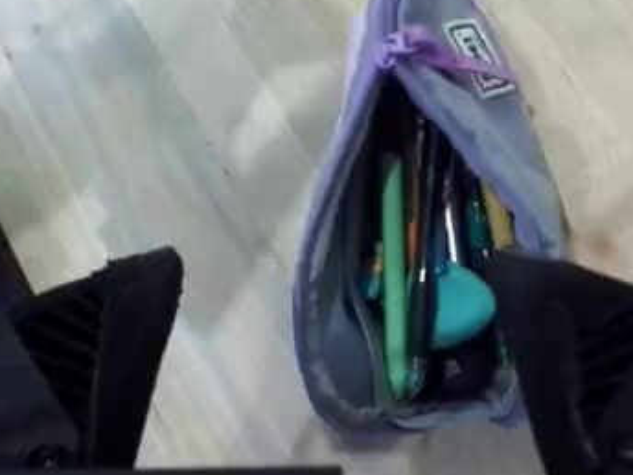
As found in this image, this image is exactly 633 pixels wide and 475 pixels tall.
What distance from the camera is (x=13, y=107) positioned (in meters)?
0.443

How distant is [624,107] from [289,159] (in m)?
0.176

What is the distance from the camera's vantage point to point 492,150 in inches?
10.05

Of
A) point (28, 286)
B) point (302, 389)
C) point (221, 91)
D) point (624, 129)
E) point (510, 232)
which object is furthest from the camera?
point (28, 286)

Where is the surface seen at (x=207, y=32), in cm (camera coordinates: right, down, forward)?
(-6.6, -12.3, 40.2)

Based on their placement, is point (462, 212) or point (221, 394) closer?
point (462, 212)

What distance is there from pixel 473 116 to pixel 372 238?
0.279 ft

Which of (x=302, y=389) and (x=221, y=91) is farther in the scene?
(x=221, y=91)

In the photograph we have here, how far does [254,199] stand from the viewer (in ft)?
1.260

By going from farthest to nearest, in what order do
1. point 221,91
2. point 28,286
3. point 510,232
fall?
1. point 28,286
2. point 221,91
3. point 510,232

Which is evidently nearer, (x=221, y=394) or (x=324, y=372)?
(x=324, y=372)

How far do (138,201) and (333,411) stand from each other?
0.656 feet

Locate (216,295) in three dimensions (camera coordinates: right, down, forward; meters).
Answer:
(-0.057, 0.033, 0.387)

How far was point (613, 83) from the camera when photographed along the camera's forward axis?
328 mm

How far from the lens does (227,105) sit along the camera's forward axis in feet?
1.293

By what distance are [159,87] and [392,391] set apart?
231 mm

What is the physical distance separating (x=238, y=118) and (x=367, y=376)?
0.173 meters

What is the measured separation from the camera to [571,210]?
0.331m

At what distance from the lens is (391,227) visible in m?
0.314

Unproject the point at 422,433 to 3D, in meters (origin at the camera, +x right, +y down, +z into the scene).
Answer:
(0.054, 0.100, 0.345)

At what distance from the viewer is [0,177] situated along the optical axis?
1.452 ft

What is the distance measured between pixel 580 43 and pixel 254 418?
0.860 feet

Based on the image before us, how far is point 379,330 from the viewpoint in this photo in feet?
1.043
